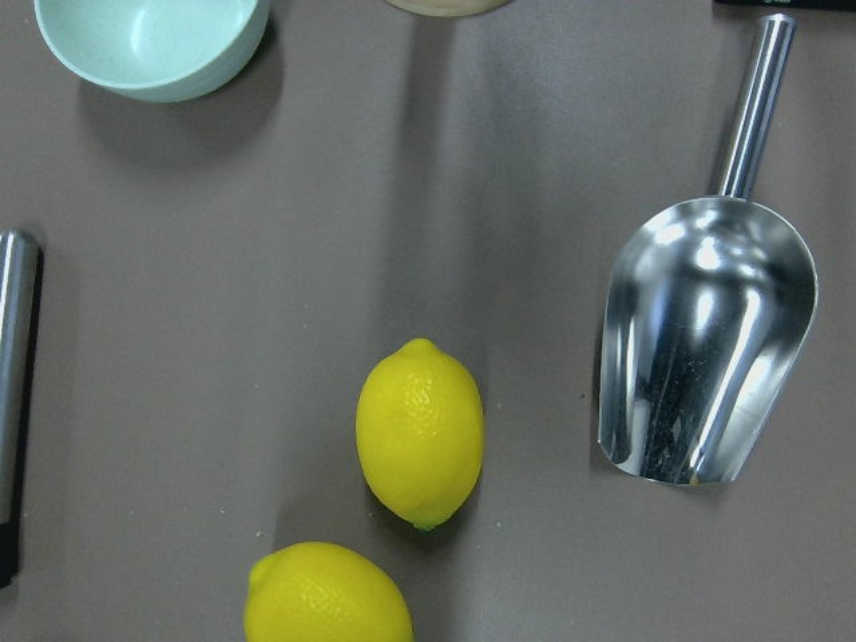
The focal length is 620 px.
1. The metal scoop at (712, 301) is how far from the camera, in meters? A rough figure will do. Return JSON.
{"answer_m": 0.31}
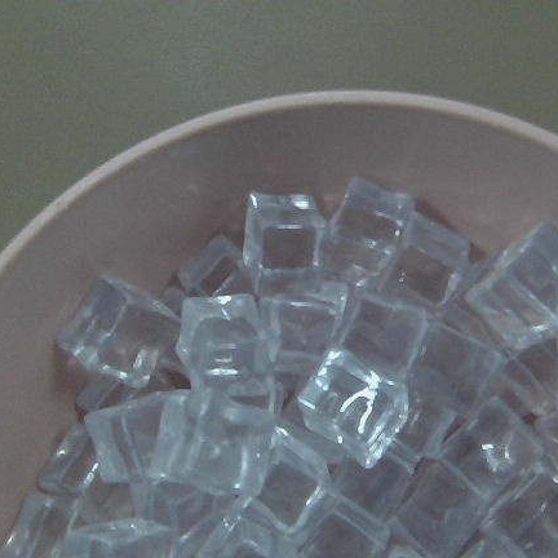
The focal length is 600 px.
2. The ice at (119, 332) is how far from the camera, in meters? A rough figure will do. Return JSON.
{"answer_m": 0.16}
